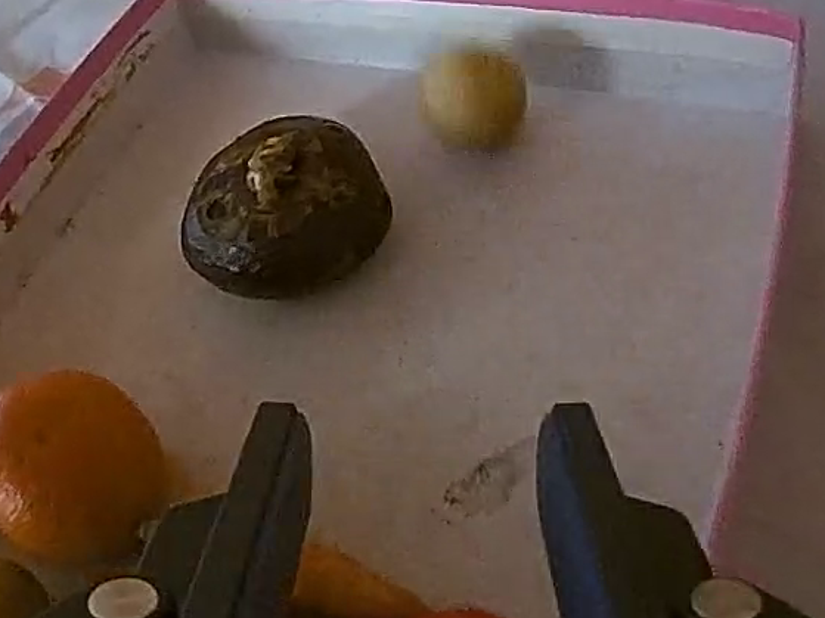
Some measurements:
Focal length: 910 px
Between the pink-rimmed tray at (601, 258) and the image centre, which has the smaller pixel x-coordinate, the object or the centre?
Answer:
The centre
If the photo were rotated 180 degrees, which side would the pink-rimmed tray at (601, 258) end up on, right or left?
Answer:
Left
